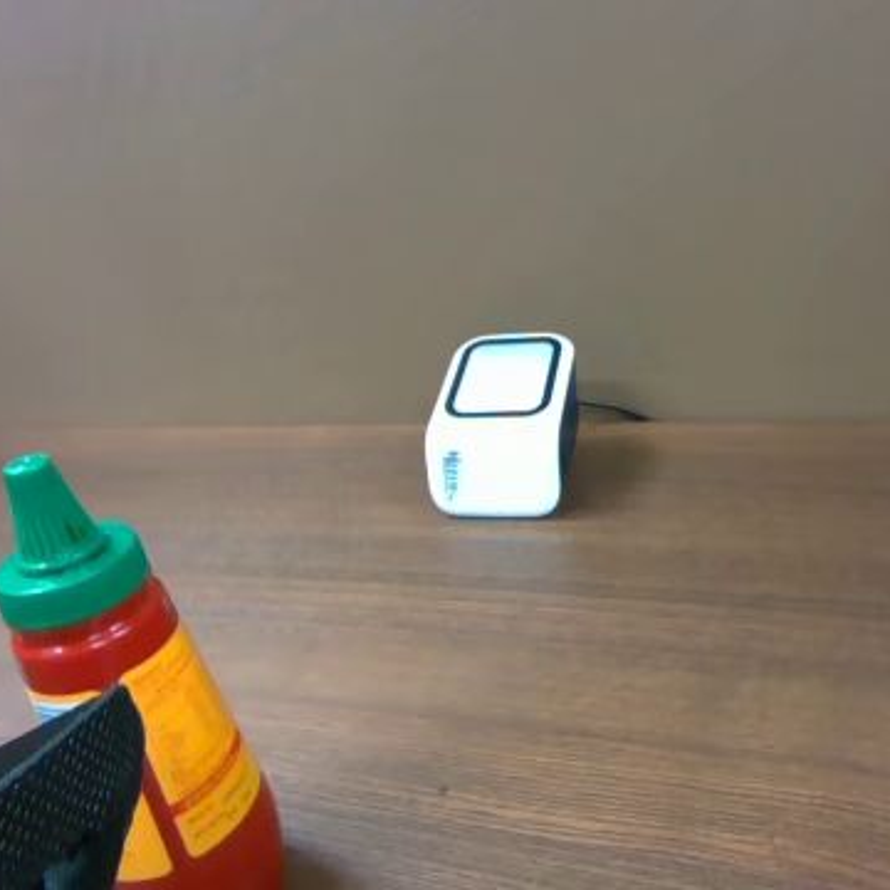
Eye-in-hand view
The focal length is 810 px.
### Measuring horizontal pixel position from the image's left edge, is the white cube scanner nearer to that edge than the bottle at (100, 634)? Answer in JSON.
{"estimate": "no"}

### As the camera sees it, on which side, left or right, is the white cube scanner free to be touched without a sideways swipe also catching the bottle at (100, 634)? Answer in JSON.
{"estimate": "right"}

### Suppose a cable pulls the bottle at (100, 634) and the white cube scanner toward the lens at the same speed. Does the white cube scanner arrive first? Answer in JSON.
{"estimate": "no"}

